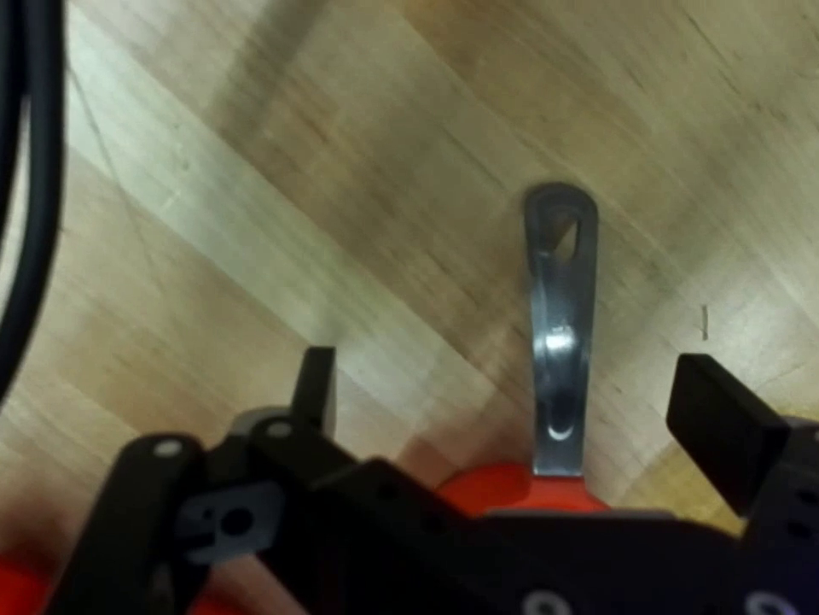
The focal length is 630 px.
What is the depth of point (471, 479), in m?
0.183
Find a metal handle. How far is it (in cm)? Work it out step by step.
Location: (560, 206)
Edge pixels: (561, 184), (561, 475)
Size in pixels = 475 - 184 = 291 px
Physical size ~ 7.7 cm
Depth = focal length * physical size / size in pixels = 630 * 7.7 / 291 = 16.7 cm
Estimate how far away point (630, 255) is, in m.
0.177
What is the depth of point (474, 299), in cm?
17.6
